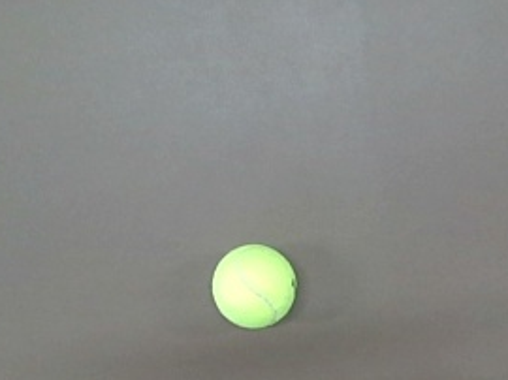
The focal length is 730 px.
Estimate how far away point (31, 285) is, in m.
0.599
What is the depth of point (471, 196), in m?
0.590
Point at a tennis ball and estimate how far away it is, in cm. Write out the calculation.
Location: (254, 283)
Opposite edges: (213, 286), (296, 286)
Span in the image = 296 - 213 = 83 px
Physical span ≈ 6.4 cm
Distance from the camera = focal length · physical span / span in the image = 730 · 6.4 / 83 = 56.3 cm
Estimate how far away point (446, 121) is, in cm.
57.9
